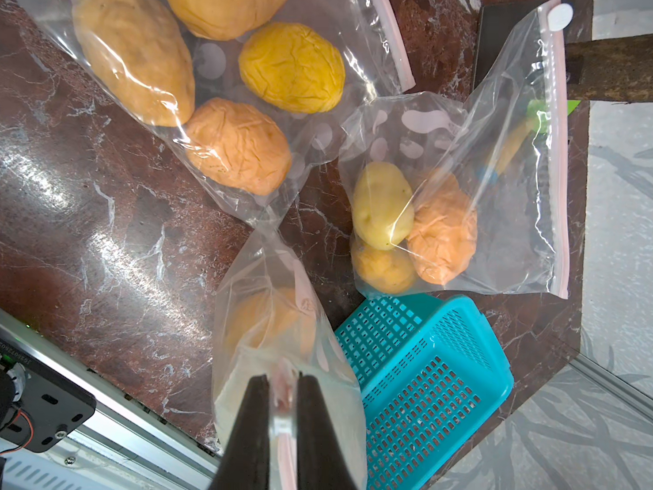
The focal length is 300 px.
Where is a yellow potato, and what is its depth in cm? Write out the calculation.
Pixel: (290, 63)
Edges: (245, 43), (342, 92)
Apparent size = √((342 − 245)² + (92 − 43)²) = 109 px
Real size ≈ 8.3 cm
Depth = focal length × real size ÷ apparent size = 300 × 8.3 ÷ 109 = 22.8 cm
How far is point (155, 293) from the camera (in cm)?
29.7
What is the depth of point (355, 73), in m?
0.28
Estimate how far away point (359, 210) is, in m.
0.29
